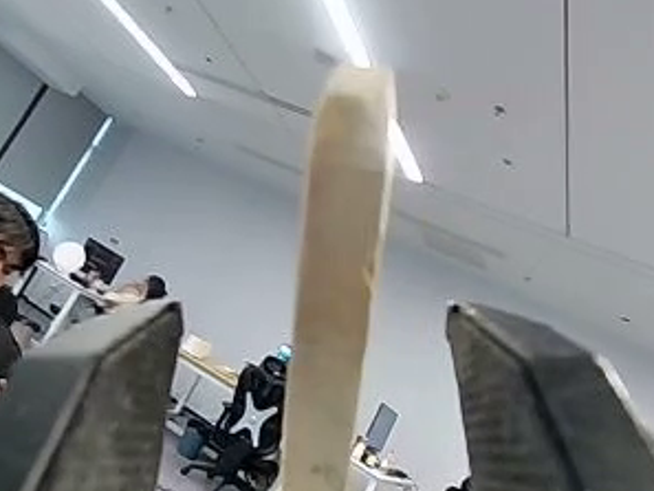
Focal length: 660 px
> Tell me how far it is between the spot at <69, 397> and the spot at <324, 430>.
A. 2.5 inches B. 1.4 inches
B.
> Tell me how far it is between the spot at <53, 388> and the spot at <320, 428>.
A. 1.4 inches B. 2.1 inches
A.
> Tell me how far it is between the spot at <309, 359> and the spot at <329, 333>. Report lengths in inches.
0.2 inches
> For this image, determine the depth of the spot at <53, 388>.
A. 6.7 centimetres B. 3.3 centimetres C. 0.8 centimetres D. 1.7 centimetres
A.
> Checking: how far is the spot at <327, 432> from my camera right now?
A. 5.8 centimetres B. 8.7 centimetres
B.
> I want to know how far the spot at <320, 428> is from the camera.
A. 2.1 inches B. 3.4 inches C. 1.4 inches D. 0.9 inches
B.
